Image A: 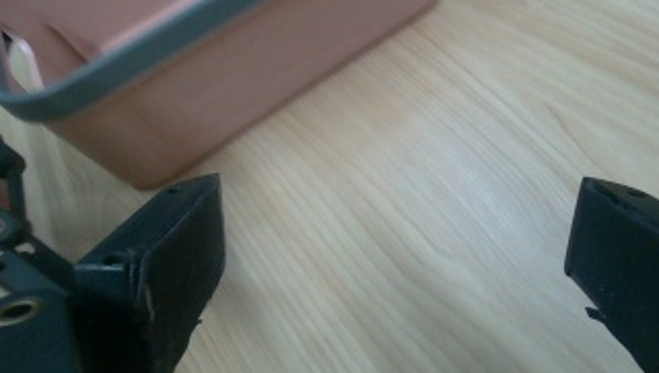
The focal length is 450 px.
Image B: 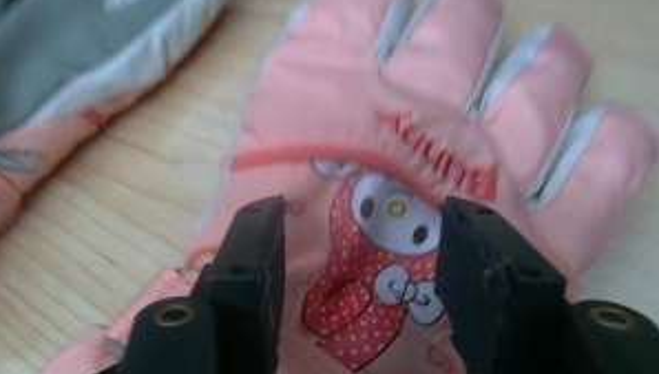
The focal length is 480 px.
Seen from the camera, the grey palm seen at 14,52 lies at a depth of 170 mm.
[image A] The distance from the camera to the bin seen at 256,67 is 249 mm.
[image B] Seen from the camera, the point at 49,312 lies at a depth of 153 mm.
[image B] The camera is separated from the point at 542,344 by 71 mm.
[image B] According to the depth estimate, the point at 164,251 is 159 mm from the camera.
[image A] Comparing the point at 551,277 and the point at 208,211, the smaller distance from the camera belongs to the point at 208,211.
